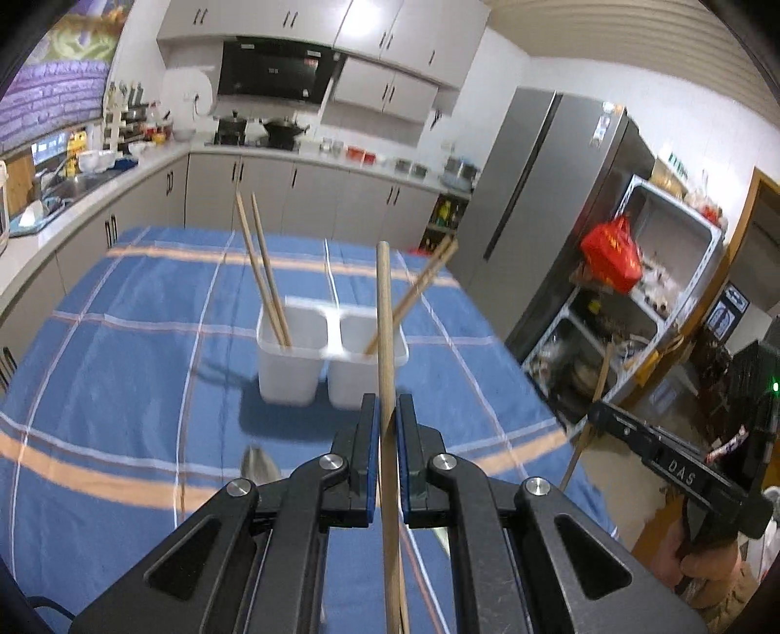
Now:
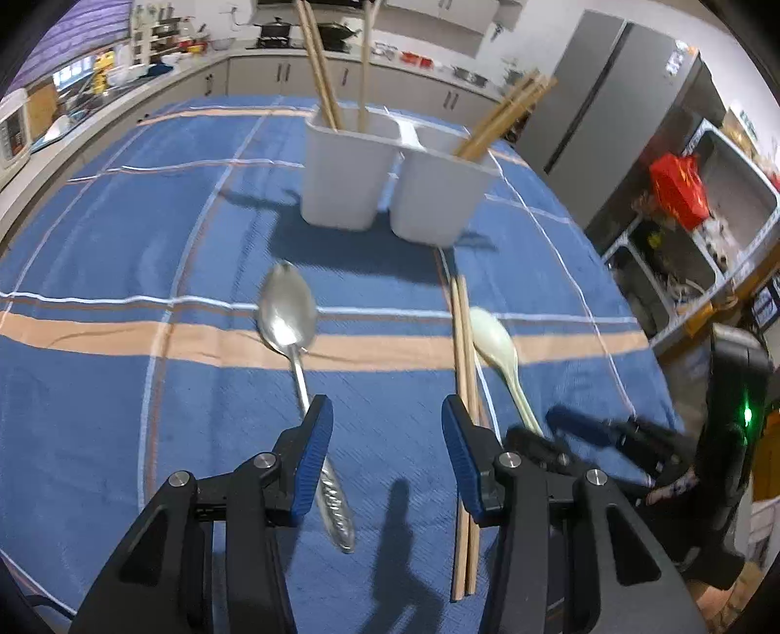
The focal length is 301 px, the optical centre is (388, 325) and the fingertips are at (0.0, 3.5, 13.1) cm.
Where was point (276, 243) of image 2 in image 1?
[244, 421]
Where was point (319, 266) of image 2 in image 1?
[278, 438]
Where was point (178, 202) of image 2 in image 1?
[159, 370]
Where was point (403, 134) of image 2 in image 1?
[330, 334]
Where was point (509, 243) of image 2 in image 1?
[428, 385]
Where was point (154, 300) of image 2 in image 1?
[164, 464]
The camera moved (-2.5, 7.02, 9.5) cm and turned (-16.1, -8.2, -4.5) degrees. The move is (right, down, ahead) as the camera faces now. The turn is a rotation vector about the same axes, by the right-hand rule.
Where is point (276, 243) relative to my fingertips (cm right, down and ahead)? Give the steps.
In image 1: (244, 421)
Lens distortion: too large to triangulate
Depth by eye ≈ 22.0 cm
Right of the camera ≈ -8.9 cm
Down from the camera ≈ -6.5 cm
From the fingertips = (right, down, depth) - fingertips = (-8.9, -6.5, 22.0) - (0.0, 3.5, 13.1) = (-8.9, -10.0, 8.9) cm
If I closed now, would that point be between the fingertips? no
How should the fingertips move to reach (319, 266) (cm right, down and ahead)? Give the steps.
In image 1: (278, 438)
Lens distortion: too large to triangulate
Depth by eye ≈ 21.8 cm
Right of the camera ≈ -5.2 cm
Down from the camera ≈ -4.4 cm
From the fingertips = (right, down, depth) - fingertips = (-5.2, -4.4, 21.8) - (0.0, 3.5, 13.1) = (-5.2, -7.9, 8.7) cm
If I closed now, would that point be between the fingertips? no
